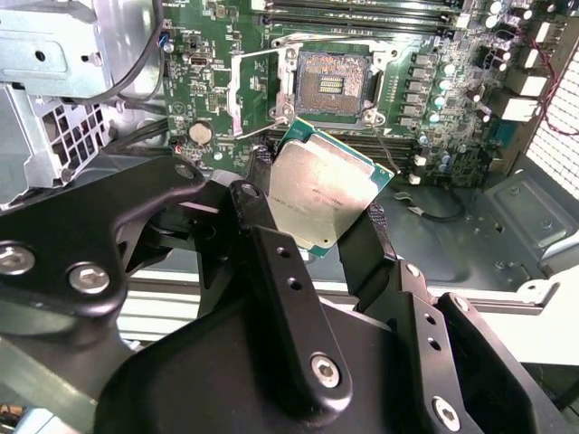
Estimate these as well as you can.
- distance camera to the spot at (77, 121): 290 mm
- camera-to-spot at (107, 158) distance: 341 mm
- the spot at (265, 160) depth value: 142 mm
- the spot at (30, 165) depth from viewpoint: 263 mm
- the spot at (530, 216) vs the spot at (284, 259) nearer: The spot at (284, 259)
